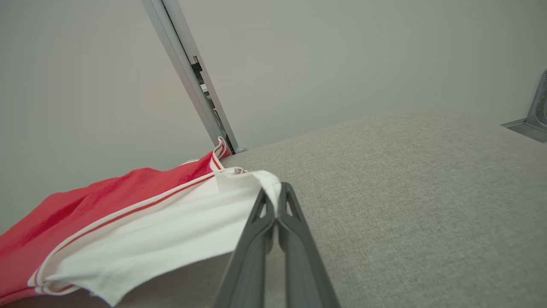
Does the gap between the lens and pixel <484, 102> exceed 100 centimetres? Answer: No.
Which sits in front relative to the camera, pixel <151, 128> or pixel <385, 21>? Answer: Pixel <385, 21>.
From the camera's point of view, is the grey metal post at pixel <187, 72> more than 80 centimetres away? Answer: No.
